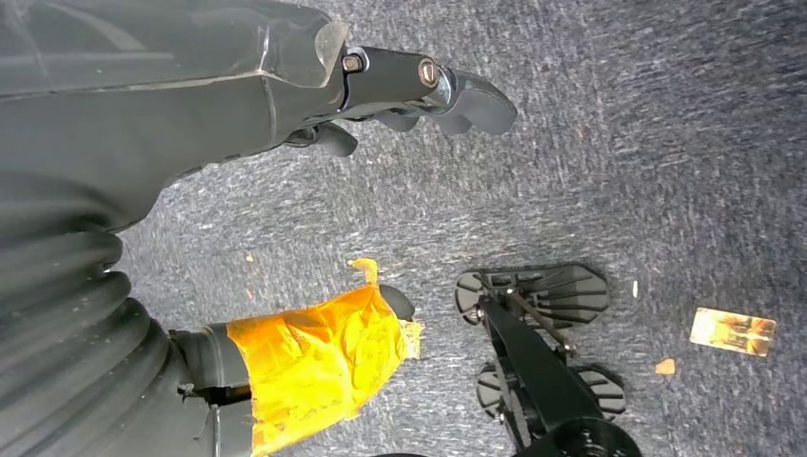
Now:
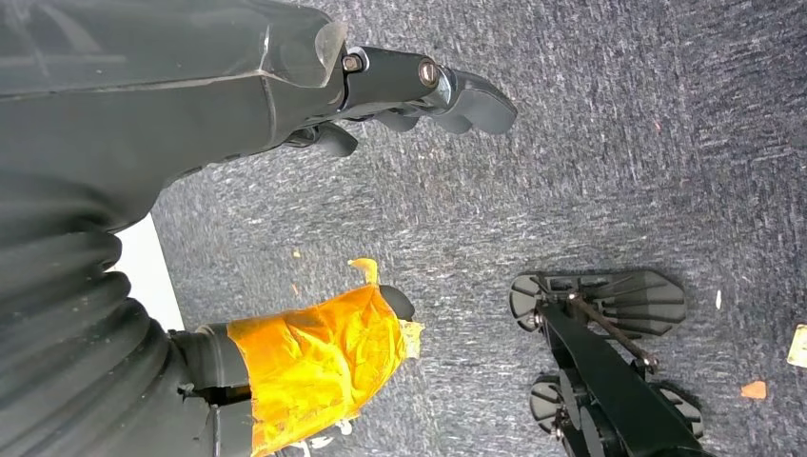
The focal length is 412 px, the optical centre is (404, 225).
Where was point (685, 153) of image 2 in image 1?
[604, 159]
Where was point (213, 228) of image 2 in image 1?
[161, 235]
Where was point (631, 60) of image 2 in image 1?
[556, 74]
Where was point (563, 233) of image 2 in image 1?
[502, 233]
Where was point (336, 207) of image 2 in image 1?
[288, 211]
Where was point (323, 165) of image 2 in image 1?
[273, 169]
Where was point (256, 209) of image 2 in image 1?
[206, 215]
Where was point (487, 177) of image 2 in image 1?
[432, 181]
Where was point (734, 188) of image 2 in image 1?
[644, 190]
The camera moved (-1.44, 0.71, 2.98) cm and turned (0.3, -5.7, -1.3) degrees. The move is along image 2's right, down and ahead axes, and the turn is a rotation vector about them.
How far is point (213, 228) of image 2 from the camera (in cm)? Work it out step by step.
In image 1: (161, 235)
Lens distortion: small
Corrected for the turn = (161, 235) rotated by (-0.3, 5.7, 1.3) degrees = (213, 232)
Shift in y = 232 - 228 = 4 px, too small to triangulate
Depth by eye ~ 101.8 cm
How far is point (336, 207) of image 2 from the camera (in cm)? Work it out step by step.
In image 1: (288, 211)
Lens distortion: small
Corrected for the turn = (288, 211) rotated by (-0.3, 5.7, 1.3) degrees = (331, 211)
Shift in x = 331 - 336 = -5 px, too small to triangulate
Depth by eye ~ 79.7 cm
